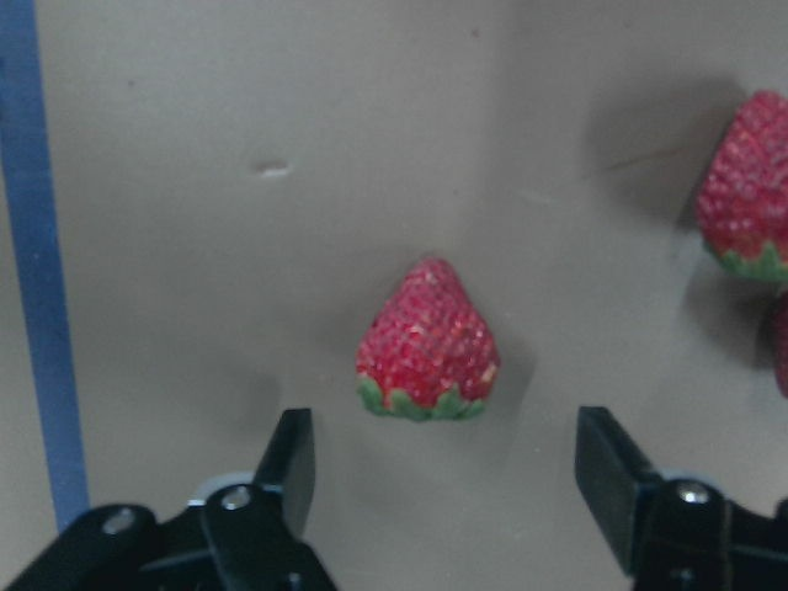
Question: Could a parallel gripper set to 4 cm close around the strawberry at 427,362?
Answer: yes

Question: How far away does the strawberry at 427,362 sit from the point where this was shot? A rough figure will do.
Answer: The depth is 12 cm.

